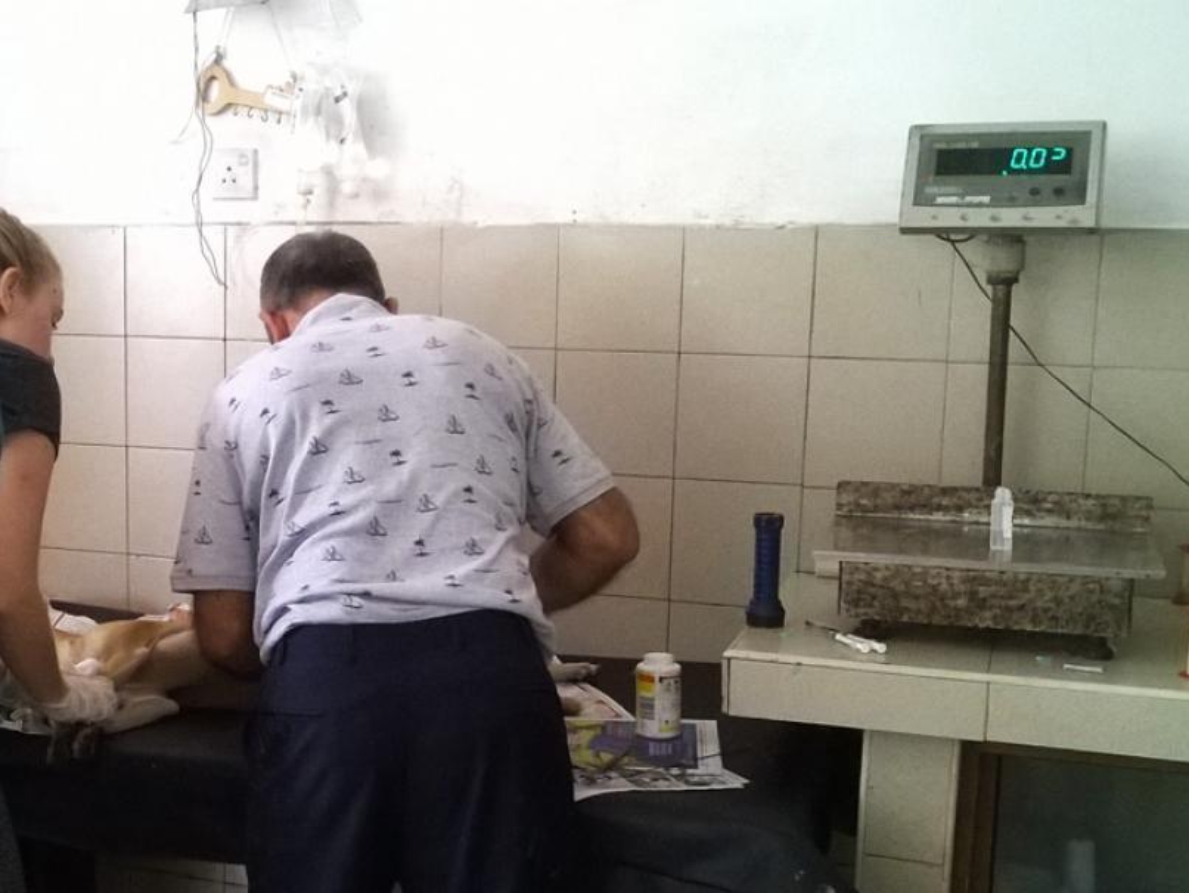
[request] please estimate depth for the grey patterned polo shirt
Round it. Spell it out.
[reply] Two hundred sixty-nine centimetres
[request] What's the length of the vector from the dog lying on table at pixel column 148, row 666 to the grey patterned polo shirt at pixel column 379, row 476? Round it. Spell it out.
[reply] Fifty-nine centimetres
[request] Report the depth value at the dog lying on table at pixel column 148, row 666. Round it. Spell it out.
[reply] Three hundred six centimetres
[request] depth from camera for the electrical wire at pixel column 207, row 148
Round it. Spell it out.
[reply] Three hundred sixty-two centimetres
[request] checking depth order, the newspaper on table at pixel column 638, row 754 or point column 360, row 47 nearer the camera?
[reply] The newspaper on table at pixel column 638, row 754
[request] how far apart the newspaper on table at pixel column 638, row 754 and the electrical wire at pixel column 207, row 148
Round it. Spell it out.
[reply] One hundred thirty-eight centimetres
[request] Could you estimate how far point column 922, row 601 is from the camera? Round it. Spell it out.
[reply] Two hundred seventy-five centimetres
